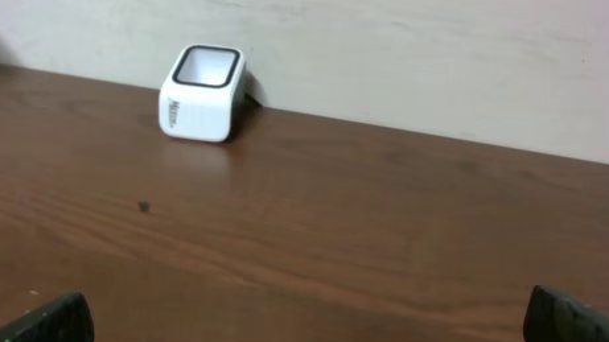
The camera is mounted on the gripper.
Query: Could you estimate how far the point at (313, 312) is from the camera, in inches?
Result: The depth is 12.1 inches.
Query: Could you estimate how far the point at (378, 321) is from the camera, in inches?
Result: The depth is 12.0 inches.
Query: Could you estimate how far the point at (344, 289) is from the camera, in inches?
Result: The depth is 13.0 inches.
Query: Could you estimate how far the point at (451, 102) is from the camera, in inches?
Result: The depth is 22.2 inches.
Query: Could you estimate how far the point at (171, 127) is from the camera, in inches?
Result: The depth is 20.0 inches.
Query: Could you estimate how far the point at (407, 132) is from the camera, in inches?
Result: The depth is 23.1 inches.
